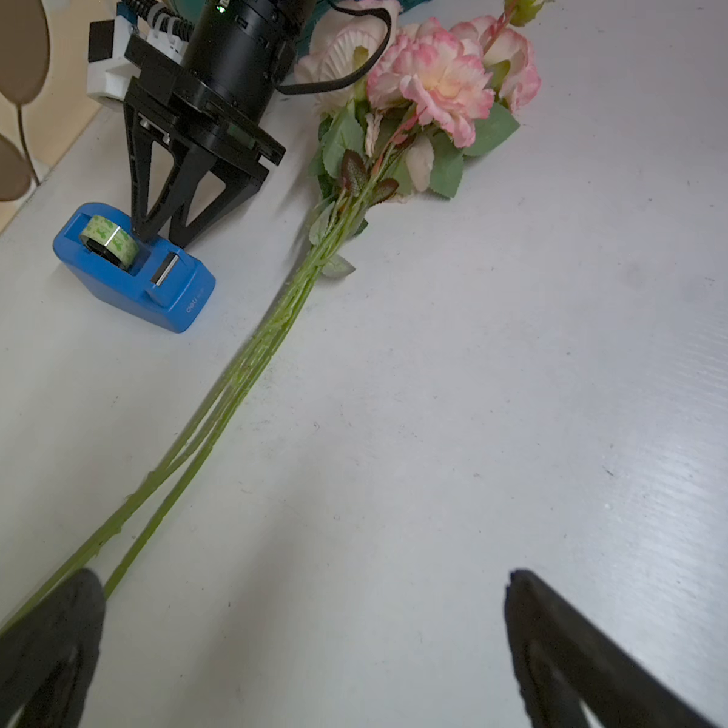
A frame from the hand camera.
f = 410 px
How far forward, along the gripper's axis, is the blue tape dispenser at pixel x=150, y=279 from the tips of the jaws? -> Along the tool axis, the blue tape dispenser at pixel x=150, y=279 sits beyond the tool tip by 21.2 centimetres.
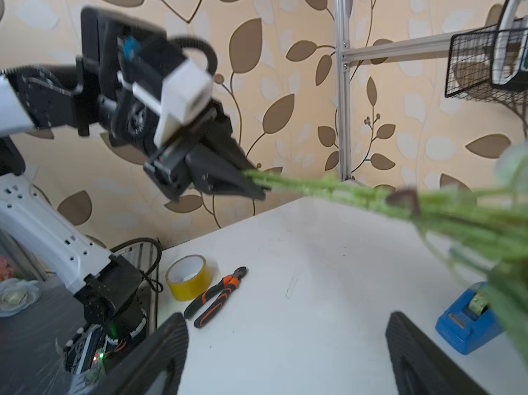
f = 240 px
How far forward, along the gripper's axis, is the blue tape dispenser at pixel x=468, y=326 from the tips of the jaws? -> Along the tool axis, the blue tape dispenser at pixel x=468, y=326 sits beyond the tool tip by 17.9 centimetres.
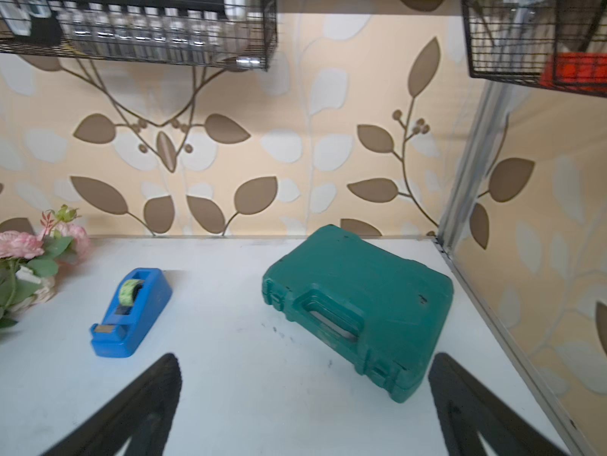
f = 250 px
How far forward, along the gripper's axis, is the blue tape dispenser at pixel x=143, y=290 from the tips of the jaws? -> Along the tool axis, the blue tape dispenser at pixel x=143, y=290 sits beyond the tool tip by 23.5 centimetres.
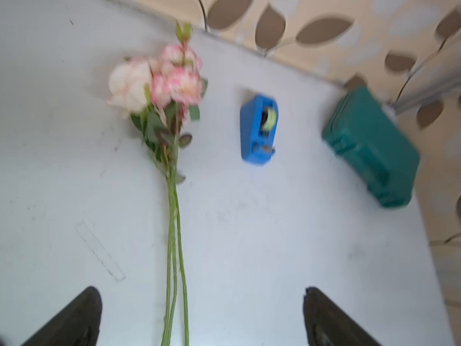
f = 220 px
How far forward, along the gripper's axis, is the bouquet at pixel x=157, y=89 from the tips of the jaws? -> Along the tool axis, the bouquet at pixel x=157, y=89 sits beyond the tool tip by 25.0 centimetres.
